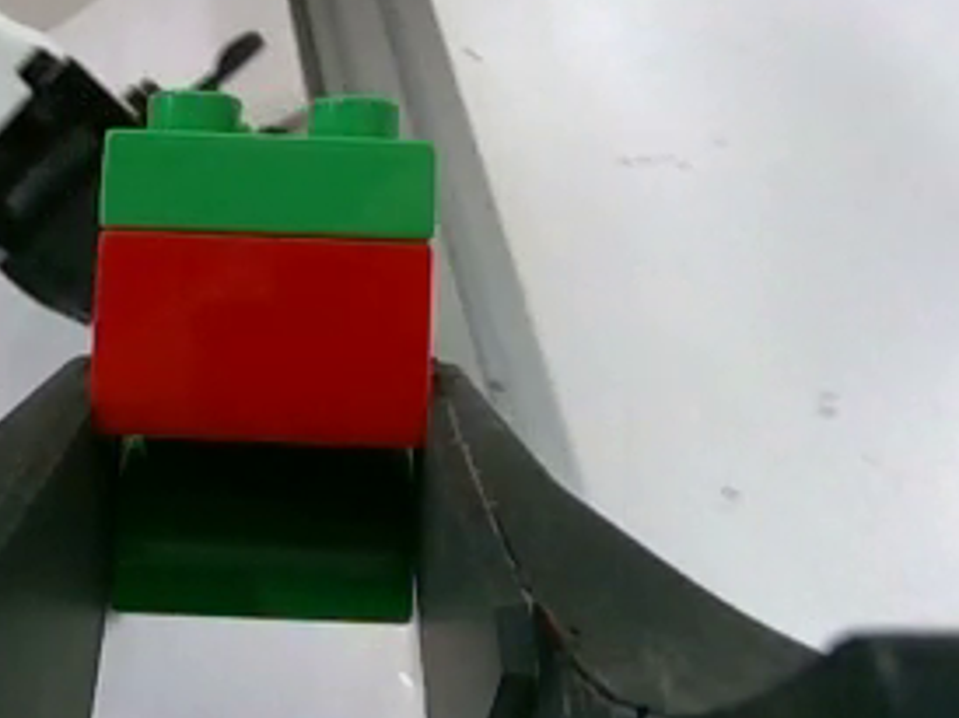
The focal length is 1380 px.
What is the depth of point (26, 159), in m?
0.485
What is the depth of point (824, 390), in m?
0.426
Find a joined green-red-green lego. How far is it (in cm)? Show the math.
Pixel: (204, 173)
Edge pixels: (107, 158), (432, 171)
Size in the image = √((432 - 107)² + (171 - 158)²) = 325 px
True size ≈ 3.1 cm
Distance = focal length × true size / size in the image = 1380 × 3.1 / 325 = 13.2 cm
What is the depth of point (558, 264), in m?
0.517
